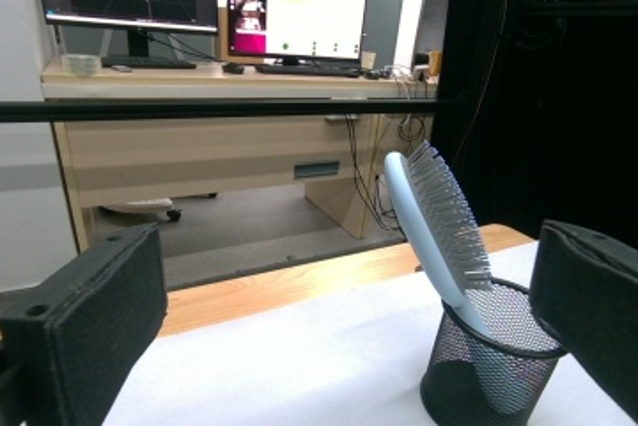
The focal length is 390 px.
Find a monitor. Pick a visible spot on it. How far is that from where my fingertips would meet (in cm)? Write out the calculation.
Where the fingertips would meet: pixel (340, 238), depth ≈ 11.4 cm
Monitor: pixel (295, 31), depth ≈ 165.8 cm
Ahead = object depth − fingertip depth = 165.8 − 11.4 = 154.4 cm
Right of the fingertips ≈ -6.3 cm
Down from the fingertips ≈ -79.5 cm
Straight-line distance = √(ahead² + right² + down²) = √(154.4² + (-6.3)² + (-79.5)²) = 173.8 cm
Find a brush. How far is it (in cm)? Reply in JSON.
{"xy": [429, 205], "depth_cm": 24.0}
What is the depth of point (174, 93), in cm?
121.4
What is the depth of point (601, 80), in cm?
118.9
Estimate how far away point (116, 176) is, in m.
1.285
